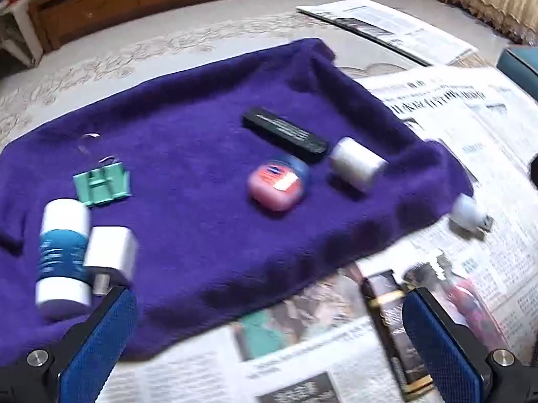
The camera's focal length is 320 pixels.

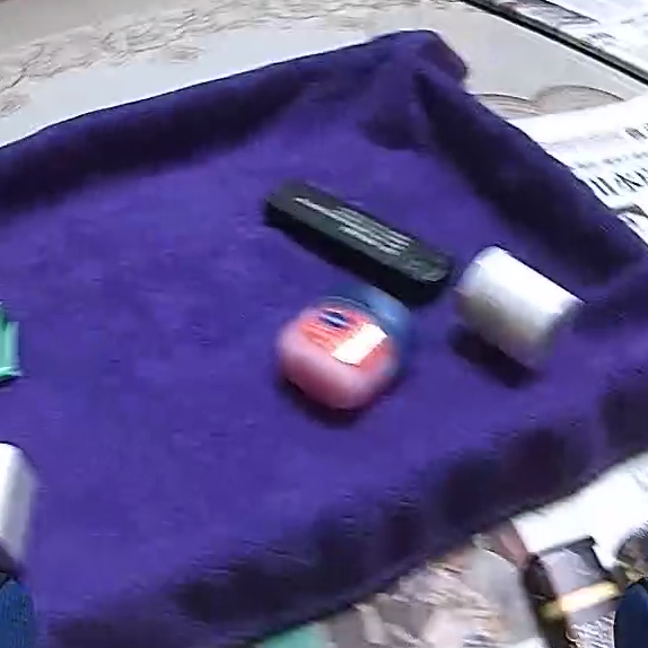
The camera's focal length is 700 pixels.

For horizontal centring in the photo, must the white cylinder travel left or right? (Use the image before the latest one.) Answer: left
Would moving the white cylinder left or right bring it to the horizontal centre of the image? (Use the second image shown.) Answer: left
